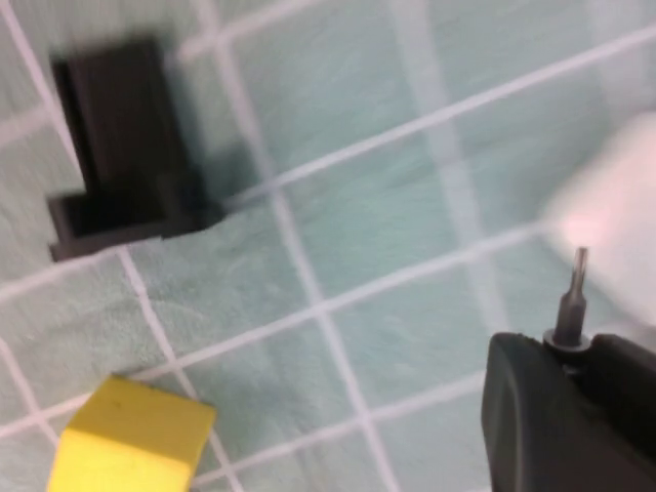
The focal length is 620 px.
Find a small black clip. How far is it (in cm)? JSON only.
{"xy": [124, 144], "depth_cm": 16.1}
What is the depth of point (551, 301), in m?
0.186
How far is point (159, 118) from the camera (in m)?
0.161
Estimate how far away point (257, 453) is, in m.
0.207
